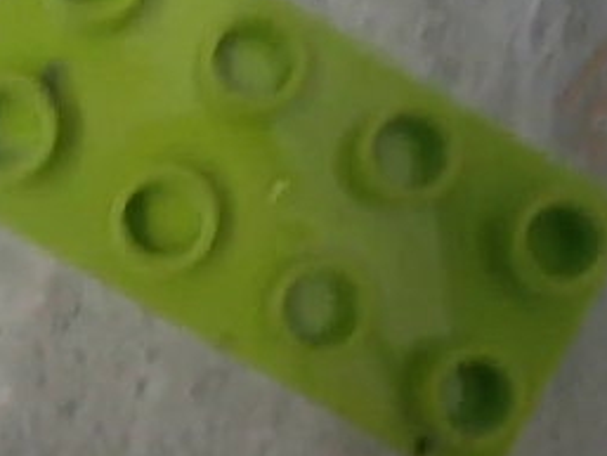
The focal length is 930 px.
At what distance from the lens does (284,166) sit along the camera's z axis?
86 millimetres

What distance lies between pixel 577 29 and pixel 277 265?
0.04 m

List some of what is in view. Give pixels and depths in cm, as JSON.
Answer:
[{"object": "flat brick", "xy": [270, 239], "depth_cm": 8.5}]

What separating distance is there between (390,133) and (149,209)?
0.02 meters

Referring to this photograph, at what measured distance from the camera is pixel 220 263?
85 millimetres

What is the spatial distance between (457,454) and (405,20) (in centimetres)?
4.4

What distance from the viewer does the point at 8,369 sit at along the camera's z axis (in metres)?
0.09

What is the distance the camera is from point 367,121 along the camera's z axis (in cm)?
8.4

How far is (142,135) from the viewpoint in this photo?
0.08 metres

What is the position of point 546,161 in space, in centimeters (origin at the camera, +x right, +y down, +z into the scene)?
(2.2, -0.6, 9.0)

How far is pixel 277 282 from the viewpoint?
0.272ft

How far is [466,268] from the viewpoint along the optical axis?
3.50 inches

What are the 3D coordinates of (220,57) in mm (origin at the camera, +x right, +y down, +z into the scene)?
(-8, -16, 85)

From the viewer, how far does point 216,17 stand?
0.279 feet
